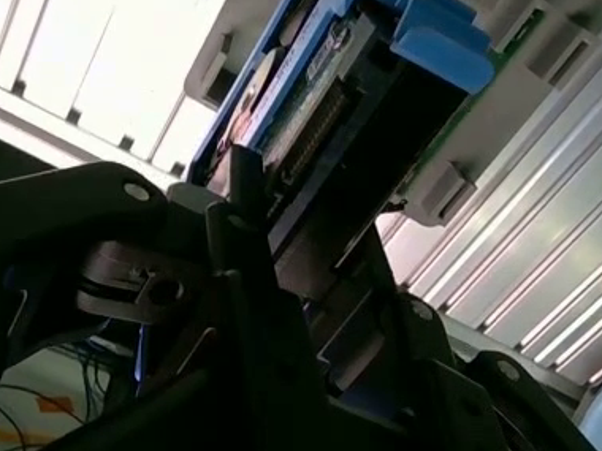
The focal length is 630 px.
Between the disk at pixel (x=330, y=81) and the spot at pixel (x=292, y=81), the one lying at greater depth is the spot at pixel (x=292, y=81).
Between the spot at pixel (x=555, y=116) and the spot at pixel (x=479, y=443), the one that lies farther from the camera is the spot at pixel (x=555, y=116).
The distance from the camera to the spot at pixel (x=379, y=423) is 9.3 cm.
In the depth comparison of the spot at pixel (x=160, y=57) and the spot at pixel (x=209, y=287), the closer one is the spot at pixel (x=209, y=287).
